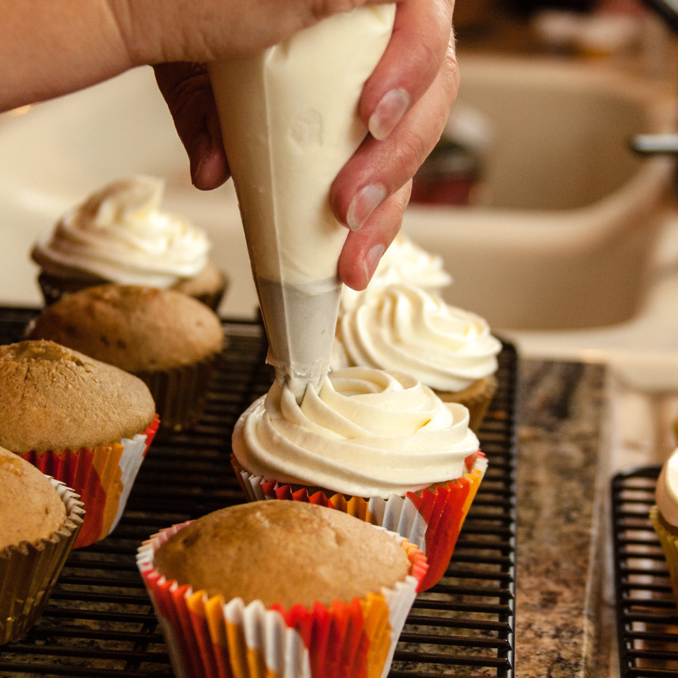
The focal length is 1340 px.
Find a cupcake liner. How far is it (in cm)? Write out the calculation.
Location: (277, 627)
Opposite edges: (159, 621), (399, 633)
Apparent span = √((399 - 159)² + (633 - 621)²) = 240 px
Real span ≈ 5.8 cm
Depth = focal length · real span / apparent span = 1340 · 5.8 / 240 = 32.4 cm
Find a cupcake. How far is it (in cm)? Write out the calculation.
Location: (366, 455)
Opposite edges: (238, 420), (478, 485)
Apparent span = √((478 - 238)² + (485 - 420)²) = 249 px
Real span ≈ 7.1 cm
Depth = focal length · real span / apparent span = 1340 · 7.1 / 249 = 38.2 cm
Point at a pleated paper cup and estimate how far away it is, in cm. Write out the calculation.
Location: (395, 511)
Opposite edges: (240, 485), (464, 518)
Apparent span = √((464 - 240)² + (518 - 485)²) = 226 px
Real span ≈ 6.5 cm
Depth = focal length · real span / apparent span = 1340 · 6.5 / 226 = 38.5 cm
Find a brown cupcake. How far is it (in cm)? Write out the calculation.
Location: (282, 554)
Opposite edges: (159, 550), (408, 560)
Apparent span = √((408 - 159)² + (560 - 550)²) = 249 px
Real span ≈ 6.2 cm
Depth = focal length · real span / apparent span = 1340 · 6.2 / 249 = 33.4 cm
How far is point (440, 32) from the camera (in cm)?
32.9
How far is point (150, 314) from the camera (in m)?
0.476
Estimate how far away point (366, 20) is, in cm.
31.7
